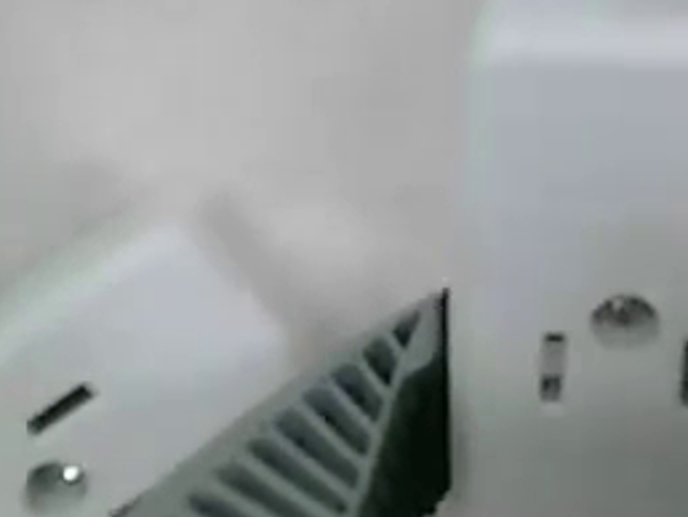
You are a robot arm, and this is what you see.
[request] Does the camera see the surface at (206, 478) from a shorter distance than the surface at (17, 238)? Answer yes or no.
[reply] Yes.
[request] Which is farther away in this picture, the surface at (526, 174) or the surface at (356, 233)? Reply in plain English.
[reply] The surface at (356, 233).
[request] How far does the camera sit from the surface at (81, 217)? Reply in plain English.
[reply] Its depth is about 14 centimeters.
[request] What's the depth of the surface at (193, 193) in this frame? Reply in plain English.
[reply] Roughly 14 centimeters.
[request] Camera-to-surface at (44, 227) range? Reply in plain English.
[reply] Roughly 14 centimeters from the viewpoint.
